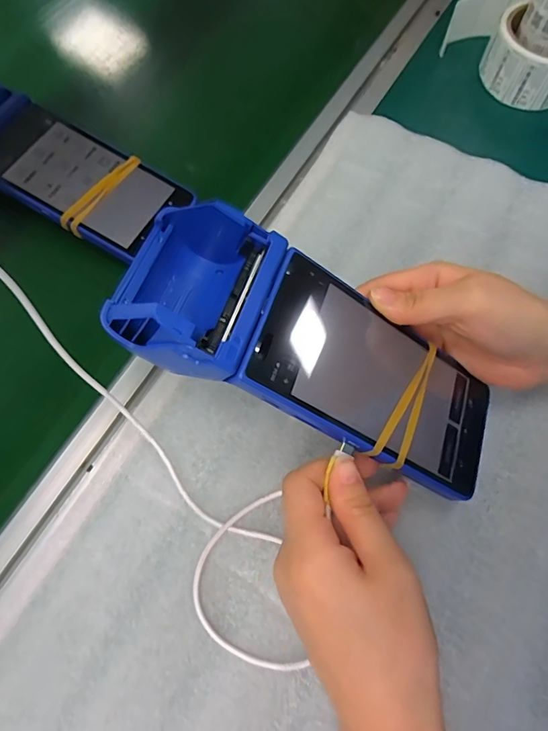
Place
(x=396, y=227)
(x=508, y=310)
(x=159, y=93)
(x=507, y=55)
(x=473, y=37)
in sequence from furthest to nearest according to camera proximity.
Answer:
(x=159, y=93), (x=473, y=37), (x=507, y=55), (x=396, y=227), (x=508, y=310)

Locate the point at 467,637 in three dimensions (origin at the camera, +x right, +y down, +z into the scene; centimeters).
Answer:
(10.9, 15.3, 24.9)

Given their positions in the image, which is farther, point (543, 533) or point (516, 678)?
point (543, 533)

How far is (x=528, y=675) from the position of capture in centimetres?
24.3

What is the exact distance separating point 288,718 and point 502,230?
371 mm

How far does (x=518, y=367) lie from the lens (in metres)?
0.251

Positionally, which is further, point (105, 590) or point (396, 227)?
point (396, 227)

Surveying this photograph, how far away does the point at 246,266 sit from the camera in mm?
233

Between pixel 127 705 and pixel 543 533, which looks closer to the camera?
pixel 127 705

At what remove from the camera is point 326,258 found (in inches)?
13.84

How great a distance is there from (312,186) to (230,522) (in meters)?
0.274

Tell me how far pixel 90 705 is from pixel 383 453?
209 mm

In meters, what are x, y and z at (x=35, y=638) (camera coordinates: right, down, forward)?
(-0.136, 0.155, 0.251)

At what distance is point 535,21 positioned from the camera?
386mm

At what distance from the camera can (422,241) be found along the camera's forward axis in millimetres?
354

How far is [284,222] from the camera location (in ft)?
1.194

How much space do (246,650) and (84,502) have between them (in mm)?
132

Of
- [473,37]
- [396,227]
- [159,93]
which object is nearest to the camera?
[396,227]

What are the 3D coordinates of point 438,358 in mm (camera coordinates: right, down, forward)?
(101, -4, 272)

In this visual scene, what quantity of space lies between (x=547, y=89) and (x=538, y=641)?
0.447 meters

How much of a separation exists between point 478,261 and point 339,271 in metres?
0.110

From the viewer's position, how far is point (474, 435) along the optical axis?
268 millimetres

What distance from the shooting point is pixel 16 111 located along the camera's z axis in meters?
0.358
